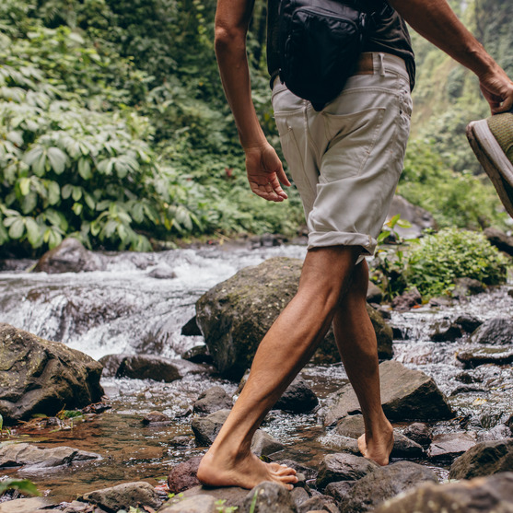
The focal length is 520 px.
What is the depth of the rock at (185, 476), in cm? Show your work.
Opposite edges: (202, 455), (169, 491)
Physical span ~ 15.8 cm
Span in the image = sqrt((202 - 169)**2 + (491 - 455)**2) = 49 px
Depth = focal length * physical span / span in the image = 520 * 15.8 / 49 = 167.7 cm
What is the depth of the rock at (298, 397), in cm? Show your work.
Opposite edges: (303, 380), (275, 409)
Physical span ~ 20.9 cm
Span in the image = sqrt((303 - 275)**2 + (409 - 380)**2) = 40 px
Depth = focal length * physical span / span in the image = 520 * 20.9 / 40 = 271.7 cm
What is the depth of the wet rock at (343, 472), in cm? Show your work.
Opposite edges: (316, 481), (378, 466)
Physical span ~ 21.4 cm
Span in the image = sqrt((378 - 316)**2 + (481 - 466)**2) = 64 px
Depth = focal length * physical span / span in the image = 520 * 21.4 / 64 = 173.9 cm
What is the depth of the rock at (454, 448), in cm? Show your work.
Opposite edges: (427, 450), (475, 444)
Physical span ~ 18.6 cm
Span in the image = sqrt((475 - 427)**2 + (450 - 444)**2) = 48 px
Depth = focal length * physical span / span in the image = 520 * 18.6 / 48 = 201.5 cm
